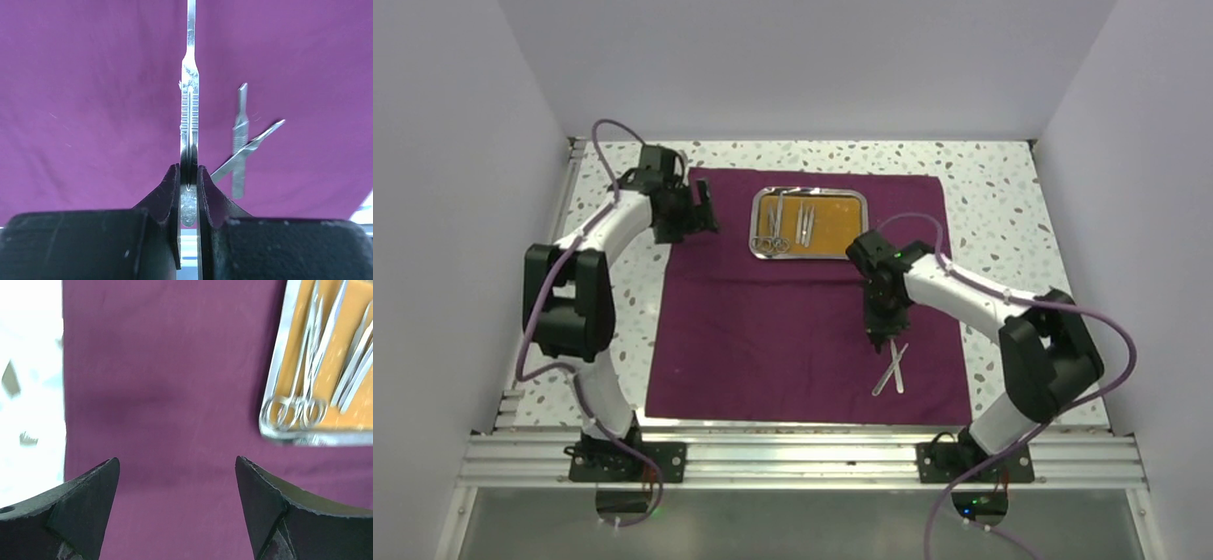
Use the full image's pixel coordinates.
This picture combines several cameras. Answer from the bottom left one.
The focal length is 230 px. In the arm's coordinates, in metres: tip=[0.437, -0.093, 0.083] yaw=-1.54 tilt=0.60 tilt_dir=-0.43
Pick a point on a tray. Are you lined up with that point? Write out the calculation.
Tray: at (274, 385)
Going straight down, the gripper lands at: (159, 427)
Error right in the picture: about 0.113 m
Error up in the picture: about 0.036 m
Picture right, in the arm's axes = (cos(yaw), sin(yaw)) = (cos(-1.54), sin(-1.54)) = (0.031, -1.000)
Picture up, in the arm's axes = (-sin(yaw), cos(yaw)) = (1.000, 0.031)
Move = error right * picture right + error up * picture up = 0.113 * (0.031, -1.000) + 0.036 * (1.000, 0.031) = (0.040, -0.112) m
Target = tip + move = (0.437, -0.093) + (0.040, -0.112) = (0.477, -0.205) m
Distance to move = sqrt(0.040^2 + (-0.112)^2) = 0.119 m
Lined up (within 0.02 m)? 0.119 >= 0.02, so no
